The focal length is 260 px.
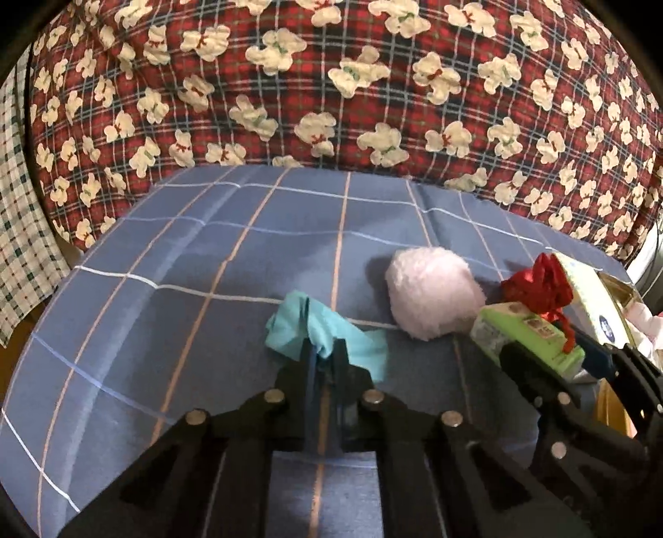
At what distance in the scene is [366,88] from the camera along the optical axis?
0.25 m

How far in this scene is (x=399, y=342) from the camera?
15.5 centimetres

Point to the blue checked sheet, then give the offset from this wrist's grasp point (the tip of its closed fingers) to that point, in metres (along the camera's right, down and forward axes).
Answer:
[206, 257], offset (-0.099, -0.057, 0.067)

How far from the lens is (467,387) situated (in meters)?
0.13

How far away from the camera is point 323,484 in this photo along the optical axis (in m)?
0.09

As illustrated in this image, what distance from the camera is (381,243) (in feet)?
0.75

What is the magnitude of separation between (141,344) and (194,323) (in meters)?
0.04

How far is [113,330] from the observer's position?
135 millimetres

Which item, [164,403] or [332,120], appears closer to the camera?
[164,403]

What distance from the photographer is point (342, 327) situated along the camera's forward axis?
126mm

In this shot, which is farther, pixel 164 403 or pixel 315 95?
pixel 315 95

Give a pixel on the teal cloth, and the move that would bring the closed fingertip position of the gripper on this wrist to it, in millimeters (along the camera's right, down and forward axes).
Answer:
(331,335), offset (4, -10, -13)

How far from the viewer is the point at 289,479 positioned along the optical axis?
0.09 metres

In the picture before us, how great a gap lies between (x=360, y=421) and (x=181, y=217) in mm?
264

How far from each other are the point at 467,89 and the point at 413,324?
325mm

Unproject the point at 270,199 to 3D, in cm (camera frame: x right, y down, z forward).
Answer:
(-6.2, -9.7, 27.6)

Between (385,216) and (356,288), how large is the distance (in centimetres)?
11.9

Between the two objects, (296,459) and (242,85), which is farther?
(242,85)

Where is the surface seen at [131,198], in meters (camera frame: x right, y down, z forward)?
(-0.398, -0.174, 0.390)
